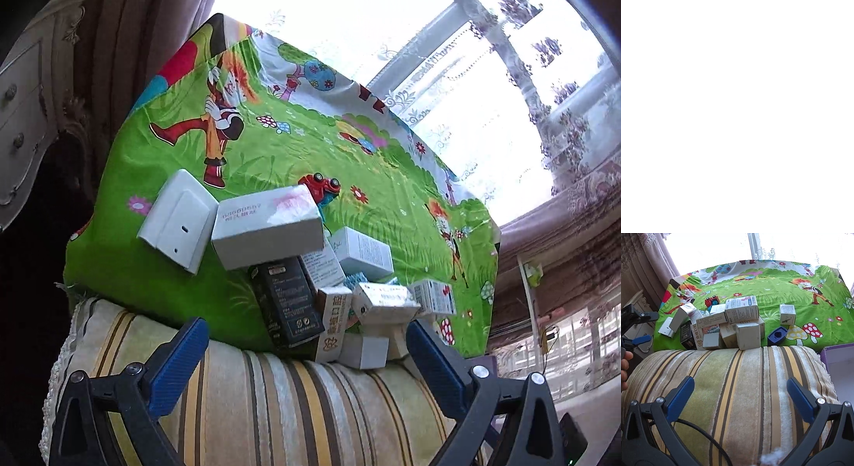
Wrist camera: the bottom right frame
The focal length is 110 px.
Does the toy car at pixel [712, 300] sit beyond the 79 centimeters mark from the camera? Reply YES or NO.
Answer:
NO
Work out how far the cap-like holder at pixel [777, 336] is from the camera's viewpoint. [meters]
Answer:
I'd estimate 0.235 meters.
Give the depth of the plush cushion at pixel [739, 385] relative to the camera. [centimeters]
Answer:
The depth is 12.6 centimeters.
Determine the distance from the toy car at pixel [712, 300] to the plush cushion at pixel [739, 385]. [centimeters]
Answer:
approx 34.1 centimeters
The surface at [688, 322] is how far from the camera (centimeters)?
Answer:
Depth: 30.6 centimeters.
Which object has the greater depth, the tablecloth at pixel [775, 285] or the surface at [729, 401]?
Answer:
The tablecloth at pixel [775, 285] is deeper.
